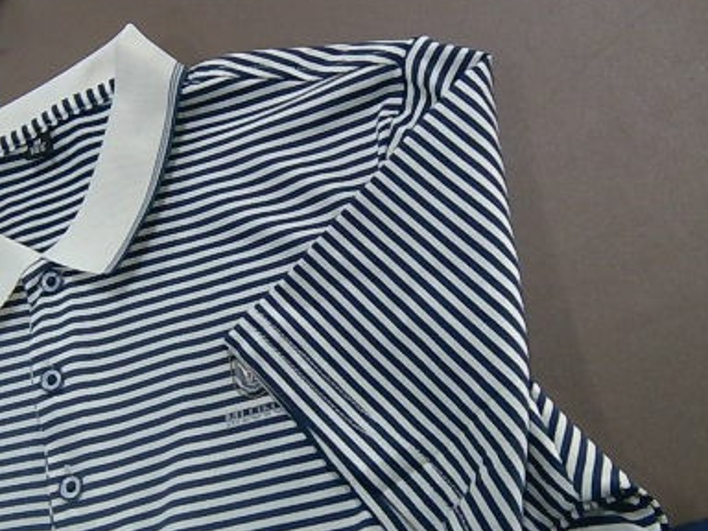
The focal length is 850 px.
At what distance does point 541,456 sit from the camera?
311mm

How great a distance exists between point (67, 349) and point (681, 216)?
0.892 ft

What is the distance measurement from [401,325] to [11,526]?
199 millimetres

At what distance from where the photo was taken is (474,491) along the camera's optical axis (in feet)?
1.00

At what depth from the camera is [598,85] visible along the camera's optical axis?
0.36 metres

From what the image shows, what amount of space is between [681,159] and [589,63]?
58mm

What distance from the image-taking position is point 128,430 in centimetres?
37.3

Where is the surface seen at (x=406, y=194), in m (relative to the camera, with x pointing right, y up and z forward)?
(0.022, 0.030, 0.359)

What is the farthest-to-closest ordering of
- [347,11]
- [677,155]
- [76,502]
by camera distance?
[347,11]
[76,502]
[677,155]

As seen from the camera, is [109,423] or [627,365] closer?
[627,365]

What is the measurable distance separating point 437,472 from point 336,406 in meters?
0.05

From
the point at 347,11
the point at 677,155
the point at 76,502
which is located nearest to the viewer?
the point at 677,155

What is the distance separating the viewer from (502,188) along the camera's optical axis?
1.131 ft

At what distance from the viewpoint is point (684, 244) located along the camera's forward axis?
326 mm

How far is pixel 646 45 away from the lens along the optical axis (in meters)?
0.36

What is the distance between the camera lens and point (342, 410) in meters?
0.35

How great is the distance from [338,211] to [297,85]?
70 mm

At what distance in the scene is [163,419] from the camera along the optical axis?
0.37 meters

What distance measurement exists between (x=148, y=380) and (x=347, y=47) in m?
0.18

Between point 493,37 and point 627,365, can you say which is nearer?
point 627,365

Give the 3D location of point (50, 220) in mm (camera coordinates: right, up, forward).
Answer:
(-153, 23, 428)

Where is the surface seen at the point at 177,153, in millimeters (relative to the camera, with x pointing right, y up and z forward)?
(-85, 54, 413)

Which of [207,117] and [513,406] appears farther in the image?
[207,117]
